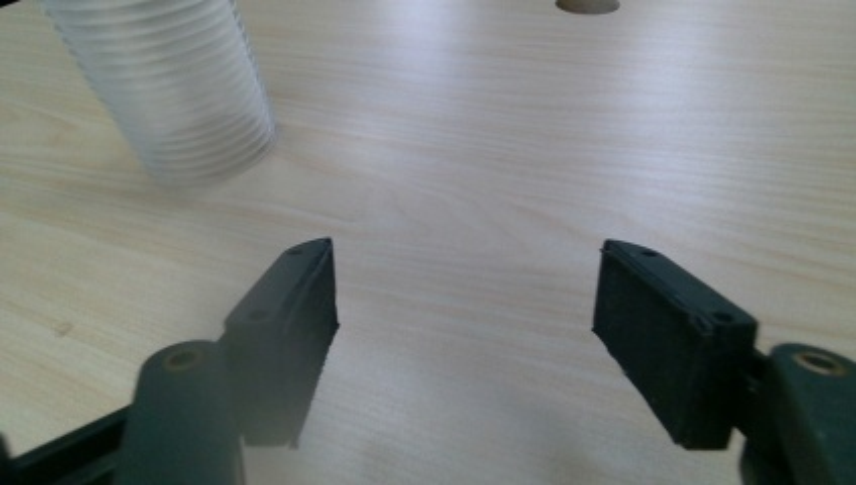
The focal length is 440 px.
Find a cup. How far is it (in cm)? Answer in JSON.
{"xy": [162, 53], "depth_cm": 17.3}
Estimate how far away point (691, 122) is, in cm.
22.2
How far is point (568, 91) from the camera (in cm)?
25.0
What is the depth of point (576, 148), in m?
0.212
